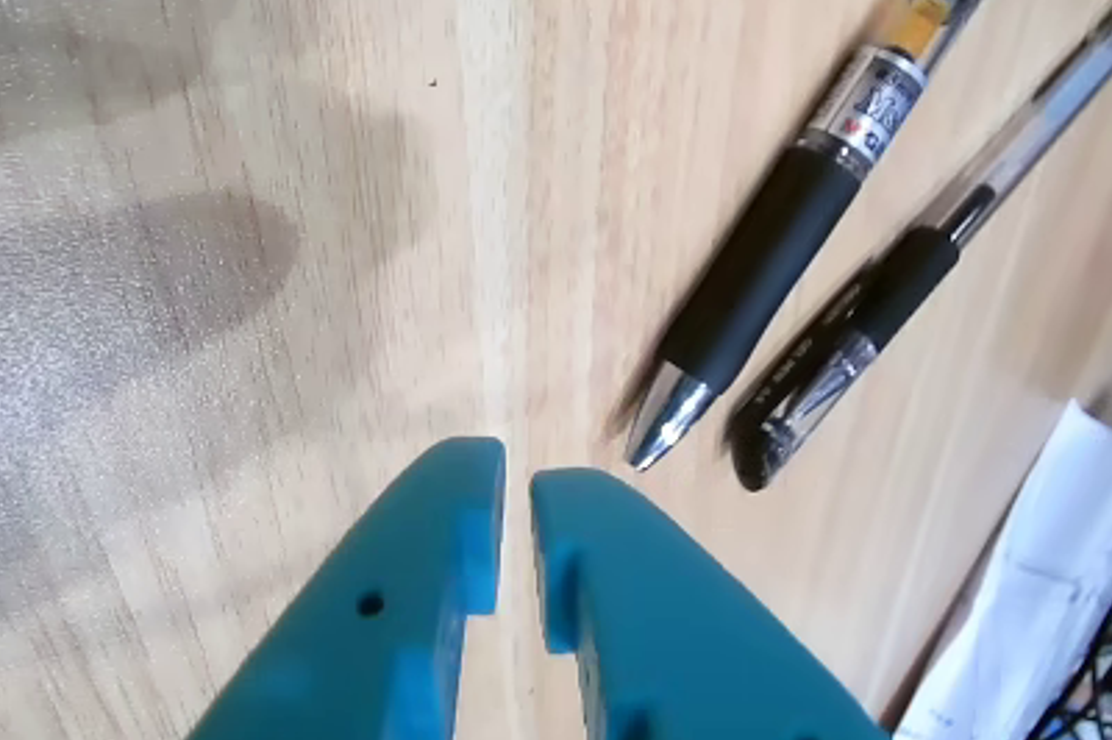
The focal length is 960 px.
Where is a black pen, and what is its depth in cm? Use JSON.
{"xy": [804, 196], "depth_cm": 20.4}
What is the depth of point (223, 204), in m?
0.128
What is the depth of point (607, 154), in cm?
17.1
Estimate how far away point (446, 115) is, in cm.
14.4
